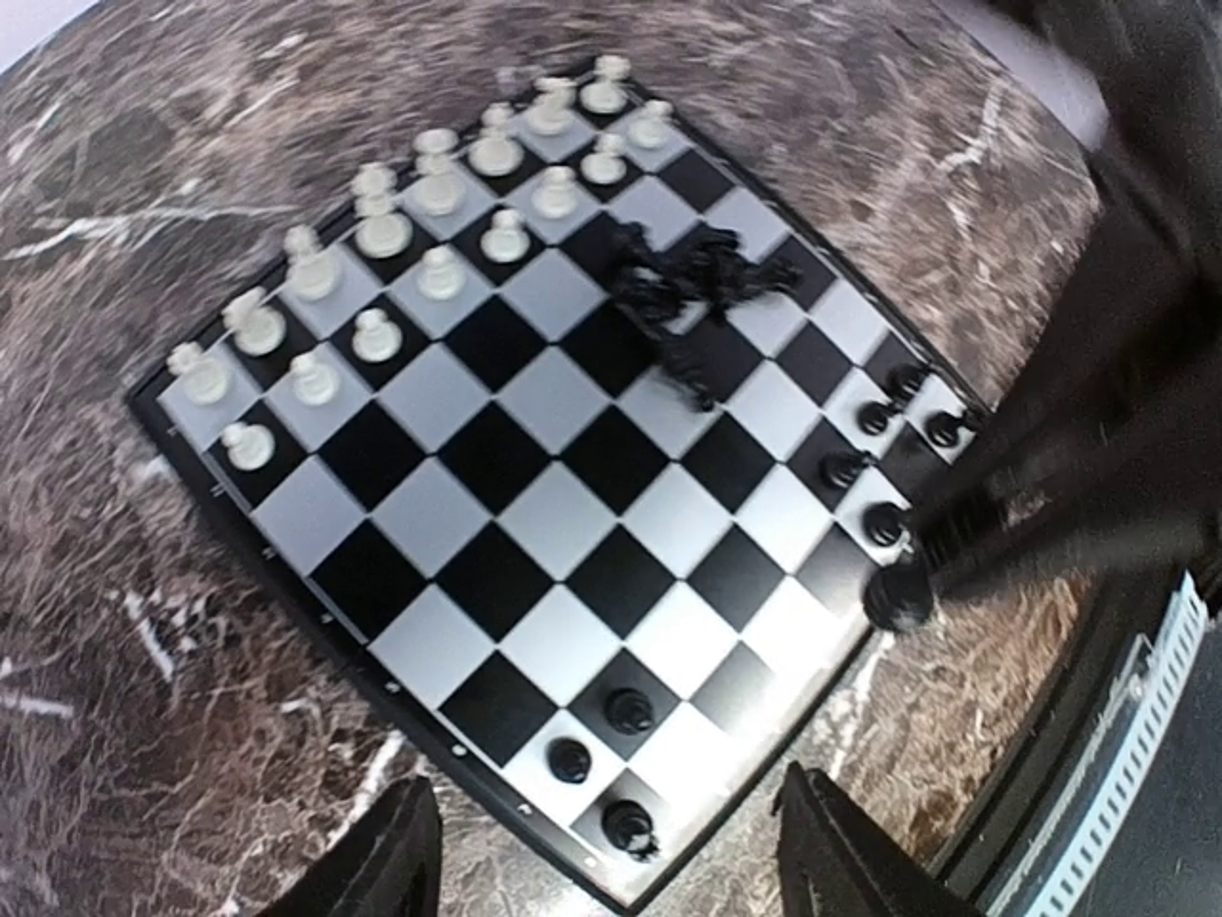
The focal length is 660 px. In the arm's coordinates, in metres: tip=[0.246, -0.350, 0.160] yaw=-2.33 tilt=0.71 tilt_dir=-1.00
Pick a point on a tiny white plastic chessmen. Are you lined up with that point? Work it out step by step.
Tiny white plastic chessmen: pixel (249, 444)
Going straight down, the gripper lands at: (533, 716)
Gap right in the image ≈ -0.103 m
Gap up in the image ≈ 0.091 m
Image right, in the arm's axes = (cos(yaw), sin(yaw)) = (cos(-2.33), sin(-2.33)) = (-0.688, -0.725)
Image up, in the arm's axes = (-sin(yaw), cos(yaw)) = (0.725, -0.688)
Move = gap right × image right + gap up × image up = -0.103 × (-0.688, -0.725) + 0.091 × (0.725, -0.688) = (0.137, 0.012) m
Target = tip + move = (0.246, -0.350) + (0.137, 0.012) = (0.383, -0.338) m
Distance to move = √(0.137² + 0.012²) = 0.138 m
Lined up (within 0.02 m)? 0.138 ≥ 0.02, so no
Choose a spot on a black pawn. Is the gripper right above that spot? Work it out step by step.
Black pawn: pixel (566, 753)
Going straight down, the gripper lands at: (533, 716)
Gap right in the image ≈ 0.010 m
Gap up in the image ≈ -0.012 m
Image right, in the arm's axes = (cos(yaw), sin(yaw)) = (cos(-2.33), sin(-2.33)) = (-0.688, -0.725)
Image up, in the arm's axes = (-sin(yaw), cos(yaw)) = (0.725, -0.688)
Move = gap right × image right + gap up × image up = 0.010 × (-0.688, -0.725) + (-0.012) × (0.725, -0.688) = (-0.016, 0.001) m
Target = tip + move = (0.246, -0.350) + (-0.016, 0.001) = (0.230, -0.349) m
Distance to move = √((-0.016)² + 0.001²) = 0.016 m
Lined up (within 0.02 m)? 0.016 < 0.02, so yes
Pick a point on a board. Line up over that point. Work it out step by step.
Board: pixel (510, 530)
Going straight down, the gripper lands at: (533, 716)
Gap right in the image ≈ -0.007 m
Gap up in the image ≈ 0.066 m
Image right, in the arm's axes = (cos(yaw), sin(yaw)) = (cos(-2.33), sin(-2.33)) = (-0.688, -0.725)
Image up, in the arm's axes = (-sin(yaw), cos(yaw)) = (0.725, -0.688)
Move = gap right × image right + gap up × image up = -0.007 × (-0.688, -0.725) + 0.066 × (0.725, -0.688) = (0.053, -0.040) m
Target = tip + move = (0.246, -0.350) + (0.053, -0.040) = (0.299, -0.390) m
Distance to move = √(0.053² + (-0.040)²) = 0.066 m
Already lined up (within 0.02 m)? 0.066 ≥ 0.02, so no
